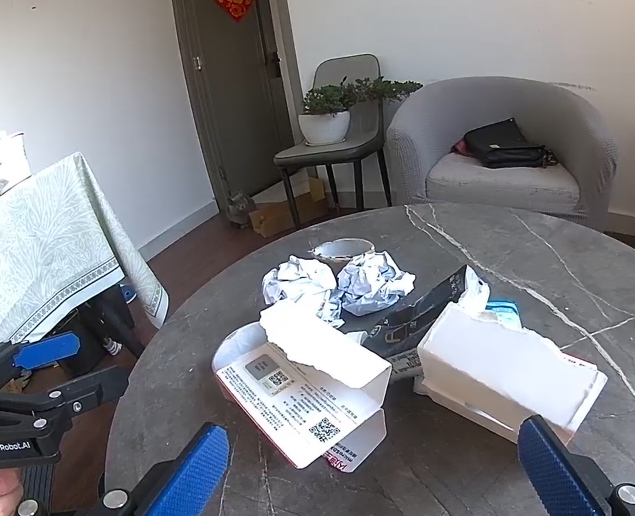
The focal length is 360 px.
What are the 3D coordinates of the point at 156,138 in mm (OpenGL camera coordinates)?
(-1033, 781, -2045)

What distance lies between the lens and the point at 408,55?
1.431 metres

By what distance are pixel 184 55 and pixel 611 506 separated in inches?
105.19

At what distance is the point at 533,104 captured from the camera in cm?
113.2

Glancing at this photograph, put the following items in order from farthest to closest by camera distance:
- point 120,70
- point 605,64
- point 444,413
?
point 120,70 > point 605,64 > point 444,413

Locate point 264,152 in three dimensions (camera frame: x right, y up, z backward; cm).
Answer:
(-43.4, 84.1, -275.4)

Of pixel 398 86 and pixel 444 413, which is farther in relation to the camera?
pixel 398 86

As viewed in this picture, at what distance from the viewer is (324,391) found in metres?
0.163

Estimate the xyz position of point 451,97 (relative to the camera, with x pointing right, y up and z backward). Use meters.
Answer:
(0.500, 0.662, -1.265)

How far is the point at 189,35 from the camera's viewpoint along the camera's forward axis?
1.996 m

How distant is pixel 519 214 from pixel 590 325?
200 millimetres

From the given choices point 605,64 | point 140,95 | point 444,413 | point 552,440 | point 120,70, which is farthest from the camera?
point 140,95

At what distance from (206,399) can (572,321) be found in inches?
10.07

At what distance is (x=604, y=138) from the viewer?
0.724m

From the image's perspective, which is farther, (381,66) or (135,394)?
(381,66)

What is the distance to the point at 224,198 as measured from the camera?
98.83 inches

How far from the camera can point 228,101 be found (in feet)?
7.853

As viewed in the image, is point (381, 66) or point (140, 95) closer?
point (381, 66)

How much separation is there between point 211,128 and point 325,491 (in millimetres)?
2526

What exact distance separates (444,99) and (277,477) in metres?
1.406

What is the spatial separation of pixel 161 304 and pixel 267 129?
7.484 feet

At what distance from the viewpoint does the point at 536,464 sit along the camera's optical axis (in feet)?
0.238

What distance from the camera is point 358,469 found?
151mm
